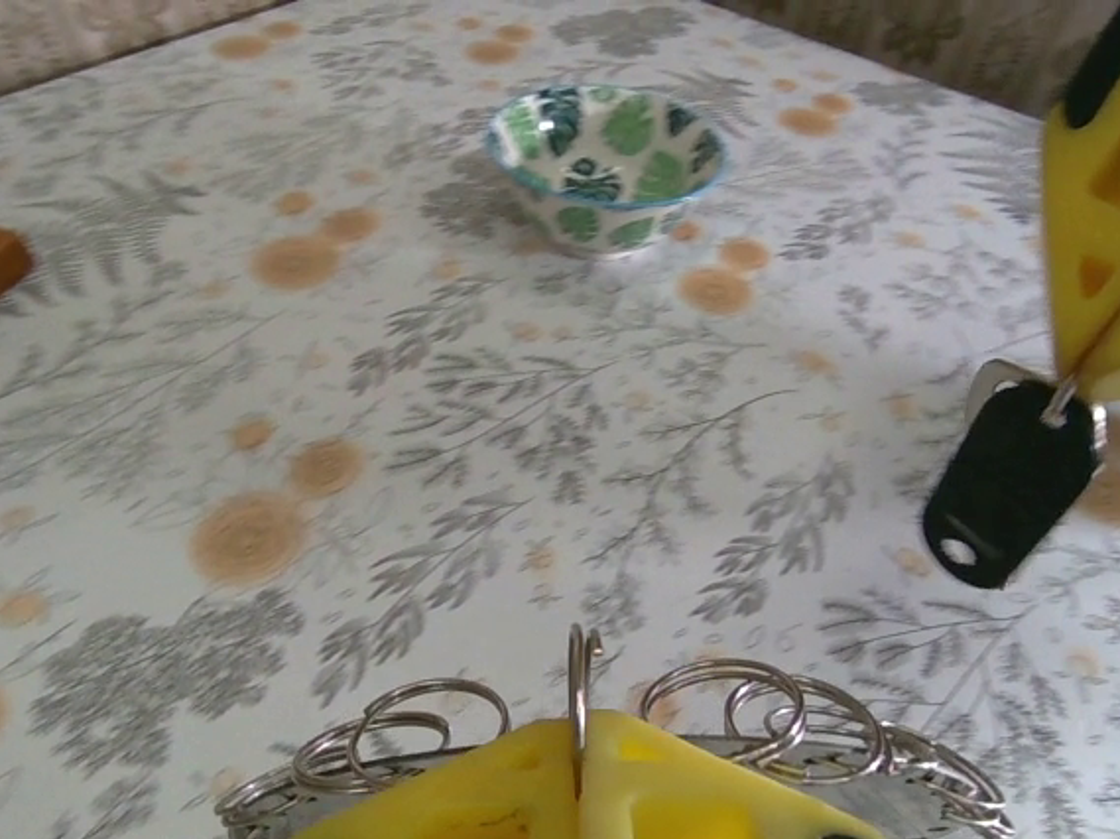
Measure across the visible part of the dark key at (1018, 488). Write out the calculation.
Actual span ≈ 2.0 cm
Edge pixels: (960, 445), (1059, 519)
Span in pixels = √((1059 - 960)² + (519 - 445)²) = 124 px
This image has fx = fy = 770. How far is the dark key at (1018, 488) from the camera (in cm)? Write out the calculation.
Distance from the camera = focal length · actual span / span in pixels = 770 · 2.0 / 124 = 12.4 cm
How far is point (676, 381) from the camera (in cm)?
36.1
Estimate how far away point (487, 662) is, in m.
0.266
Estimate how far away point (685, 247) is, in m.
0.429
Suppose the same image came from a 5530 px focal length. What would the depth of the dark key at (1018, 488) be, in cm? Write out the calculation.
Distance from the camera = focal length · actual span / span in pixels = 5530 · 2.0 / 124 = 89.2 cm
